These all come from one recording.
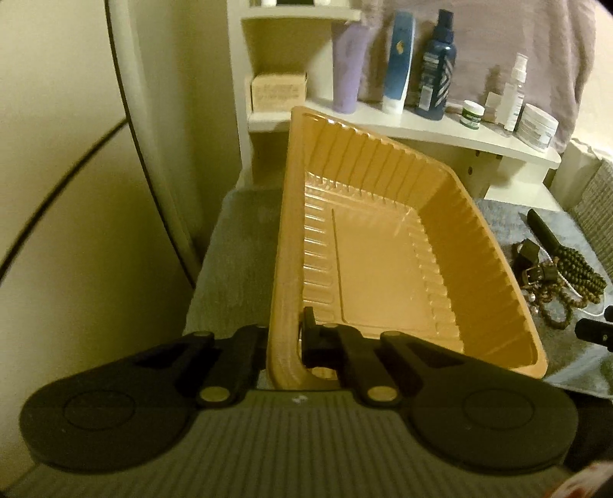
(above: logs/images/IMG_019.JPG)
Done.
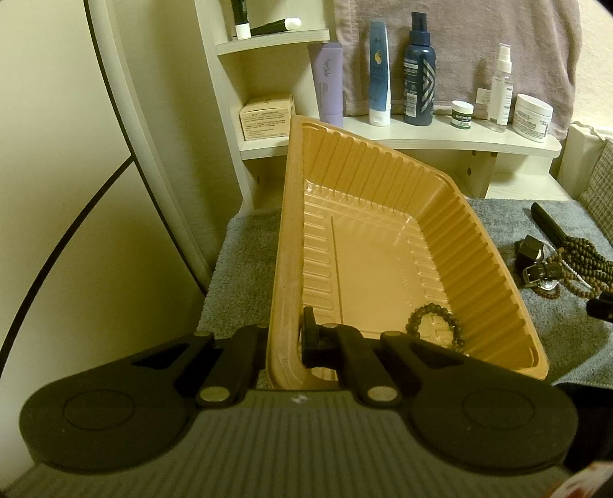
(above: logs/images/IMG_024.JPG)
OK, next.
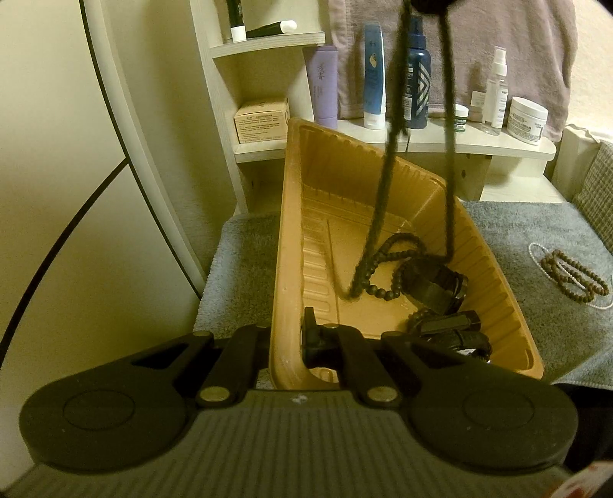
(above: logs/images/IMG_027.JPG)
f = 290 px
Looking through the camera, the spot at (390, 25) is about 27 cm away.
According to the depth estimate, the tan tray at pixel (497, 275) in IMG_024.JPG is 21 cm from the camera.
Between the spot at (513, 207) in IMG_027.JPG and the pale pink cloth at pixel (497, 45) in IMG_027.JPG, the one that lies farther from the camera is the spot at (513, 207) in IMG_027.JPG.
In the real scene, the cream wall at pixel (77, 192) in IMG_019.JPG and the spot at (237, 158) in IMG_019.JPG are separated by 25 cm, point to point.
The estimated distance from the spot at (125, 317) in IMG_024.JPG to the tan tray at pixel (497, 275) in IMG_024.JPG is 45 cm.
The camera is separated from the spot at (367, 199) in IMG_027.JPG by 35 cm.
